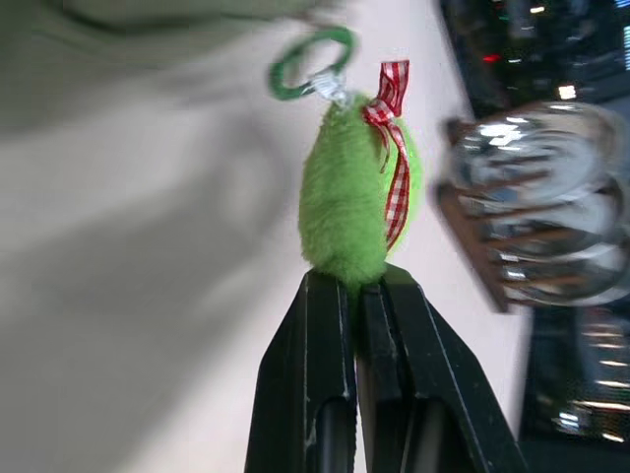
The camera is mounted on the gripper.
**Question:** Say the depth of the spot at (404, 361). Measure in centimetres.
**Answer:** Approx. 6.4 centimetres.

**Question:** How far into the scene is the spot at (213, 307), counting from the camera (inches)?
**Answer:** Approx. 6.0 inches.

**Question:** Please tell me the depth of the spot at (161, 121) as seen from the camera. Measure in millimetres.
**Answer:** Approx. 151 millimetres.

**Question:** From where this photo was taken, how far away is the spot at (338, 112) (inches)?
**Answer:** Approx. 4.0 inches.

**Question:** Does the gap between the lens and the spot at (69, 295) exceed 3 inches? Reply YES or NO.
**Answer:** YES.

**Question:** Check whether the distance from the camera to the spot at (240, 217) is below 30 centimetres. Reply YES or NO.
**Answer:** YES.

